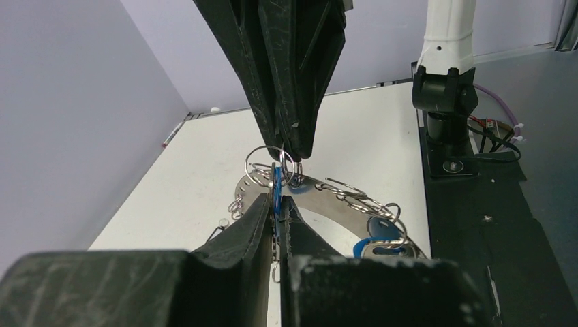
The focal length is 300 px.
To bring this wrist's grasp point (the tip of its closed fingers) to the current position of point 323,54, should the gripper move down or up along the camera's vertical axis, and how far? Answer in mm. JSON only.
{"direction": "up", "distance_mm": 76}

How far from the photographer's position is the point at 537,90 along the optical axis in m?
0.56

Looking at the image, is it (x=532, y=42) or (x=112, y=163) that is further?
(x=112, y=163)

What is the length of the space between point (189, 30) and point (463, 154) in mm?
769

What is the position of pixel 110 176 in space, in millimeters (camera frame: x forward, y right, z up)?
(773, -466, -24)

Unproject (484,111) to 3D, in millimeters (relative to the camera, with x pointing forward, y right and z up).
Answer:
(564, 380, 108)

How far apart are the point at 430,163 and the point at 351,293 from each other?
529 millimetres

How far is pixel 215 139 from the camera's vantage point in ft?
2.71

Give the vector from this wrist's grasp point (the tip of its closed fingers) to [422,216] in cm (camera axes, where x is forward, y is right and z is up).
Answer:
(29.8, 21.1, -5.8)

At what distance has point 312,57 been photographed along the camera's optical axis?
14.2cm

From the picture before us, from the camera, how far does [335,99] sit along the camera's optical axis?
0.78m

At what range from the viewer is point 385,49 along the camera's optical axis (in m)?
0.75

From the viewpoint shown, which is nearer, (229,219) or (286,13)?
(286,13)

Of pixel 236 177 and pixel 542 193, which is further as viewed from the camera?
pixel 236 177

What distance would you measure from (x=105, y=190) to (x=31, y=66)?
316mm

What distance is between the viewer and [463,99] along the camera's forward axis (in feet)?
1.46

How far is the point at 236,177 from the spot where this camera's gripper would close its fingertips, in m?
0.53

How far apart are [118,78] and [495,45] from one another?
0.96m

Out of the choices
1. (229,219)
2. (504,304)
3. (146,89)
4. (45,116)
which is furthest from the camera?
(146,89)

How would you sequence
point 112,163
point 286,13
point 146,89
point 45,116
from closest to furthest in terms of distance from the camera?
point 286,13, point 45,116, point 112,163, point 146,89

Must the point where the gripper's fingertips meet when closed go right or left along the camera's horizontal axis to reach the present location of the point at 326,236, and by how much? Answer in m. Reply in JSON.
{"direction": "right", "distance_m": 0.069}

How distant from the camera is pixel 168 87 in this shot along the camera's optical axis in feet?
3.19

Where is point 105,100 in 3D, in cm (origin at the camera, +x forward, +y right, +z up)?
(76.6, -47.7, 17.5)

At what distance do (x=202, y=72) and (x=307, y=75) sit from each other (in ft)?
2.88

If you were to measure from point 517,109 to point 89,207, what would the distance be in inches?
37.38

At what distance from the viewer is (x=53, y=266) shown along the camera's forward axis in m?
0.03

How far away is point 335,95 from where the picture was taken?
789 mm
